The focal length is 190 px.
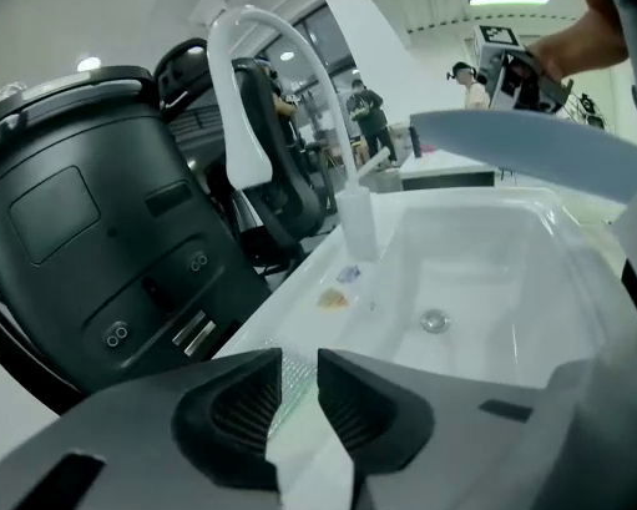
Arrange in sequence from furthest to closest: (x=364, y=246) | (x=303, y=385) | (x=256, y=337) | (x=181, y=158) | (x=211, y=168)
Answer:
(x=211, y=168) > (x=181, y=158) > (x=364, y=246) > (x=256, y=337) > (x=303, y=385)

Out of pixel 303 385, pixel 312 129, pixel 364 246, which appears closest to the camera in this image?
pixel 303 385

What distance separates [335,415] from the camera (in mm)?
86

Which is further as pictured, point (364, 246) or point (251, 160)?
point (364, 246)

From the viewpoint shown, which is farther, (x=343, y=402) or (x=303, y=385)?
(x=303, y=385)

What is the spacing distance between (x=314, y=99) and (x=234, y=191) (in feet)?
18.704

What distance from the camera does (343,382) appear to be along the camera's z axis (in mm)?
83

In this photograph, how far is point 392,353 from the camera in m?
0.294

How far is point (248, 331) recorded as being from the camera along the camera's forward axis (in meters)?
0.219

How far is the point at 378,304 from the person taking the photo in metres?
0.289

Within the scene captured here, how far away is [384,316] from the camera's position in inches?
11.94

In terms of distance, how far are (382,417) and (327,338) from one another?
156 millimetres

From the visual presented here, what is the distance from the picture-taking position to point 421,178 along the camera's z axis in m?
0.740

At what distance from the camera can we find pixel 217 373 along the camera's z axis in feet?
0.212

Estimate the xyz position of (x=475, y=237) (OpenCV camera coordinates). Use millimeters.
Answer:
(361, -41, 369)

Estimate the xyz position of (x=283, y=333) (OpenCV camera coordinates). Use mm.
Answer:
(-43, 101, 225)

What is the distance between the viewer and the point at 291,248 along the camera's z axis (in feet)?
2.322

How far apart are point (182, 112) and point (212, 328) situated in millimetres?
657

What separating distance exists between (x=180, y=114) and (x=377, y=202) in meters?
0.665

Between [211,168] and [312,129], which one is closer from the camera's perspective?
[211,168]

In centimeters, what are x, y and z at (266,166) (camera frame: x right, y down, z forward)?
(-3.3, -5.8, 11.2)

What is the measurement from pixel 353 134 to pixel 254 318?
5.485 metres

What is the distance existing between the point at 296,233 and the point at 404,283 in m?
0.441
